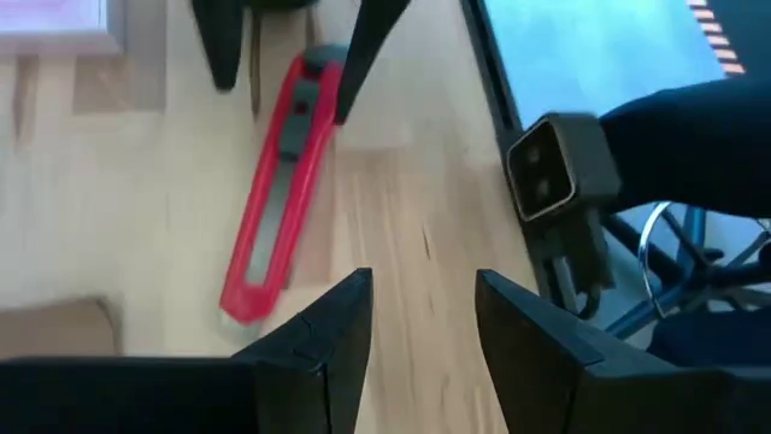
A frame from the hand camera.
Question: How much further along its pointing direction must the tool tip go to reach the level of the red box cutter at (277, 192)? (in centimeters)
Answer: 9.8

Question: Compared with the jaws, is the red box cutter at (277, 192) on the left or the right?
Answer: left

